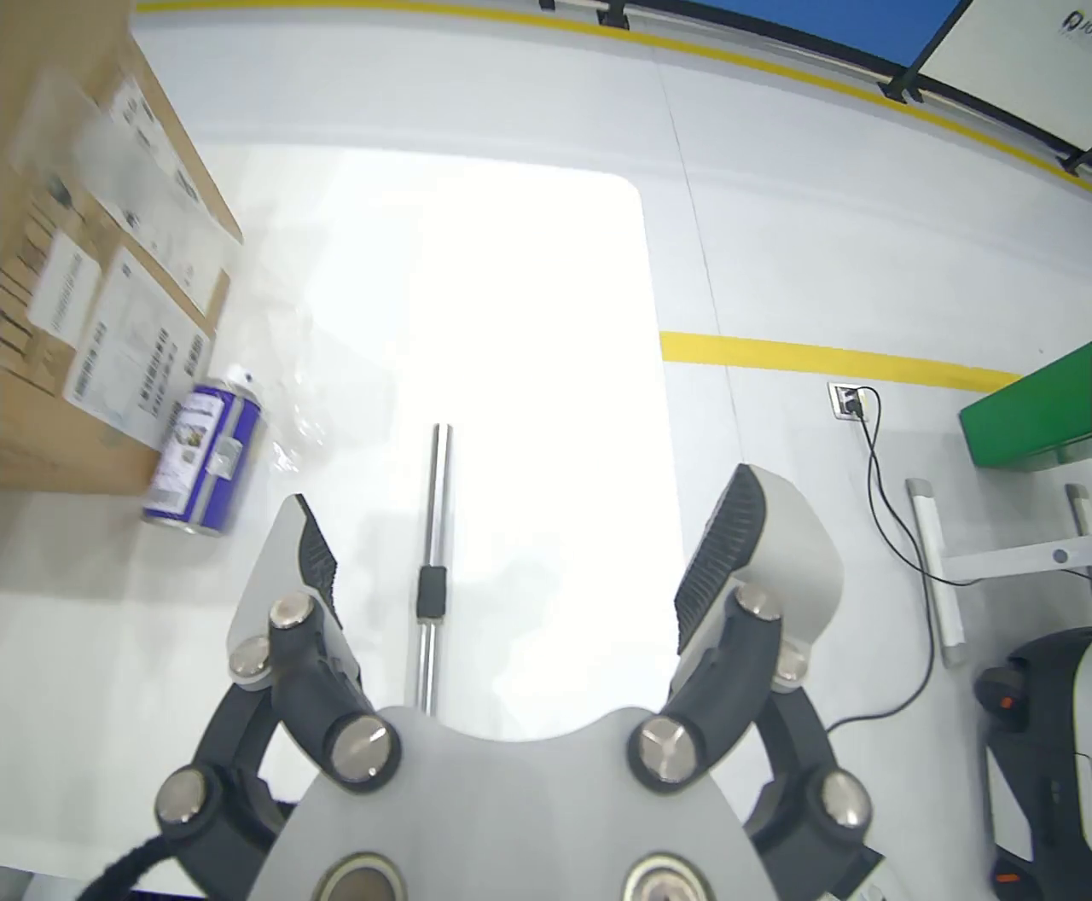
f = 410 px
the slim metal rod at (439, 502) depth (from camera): 29.2 cm
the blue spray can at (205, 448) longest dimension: 9.4 cm
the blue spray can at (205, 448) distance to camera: 24.8 cm
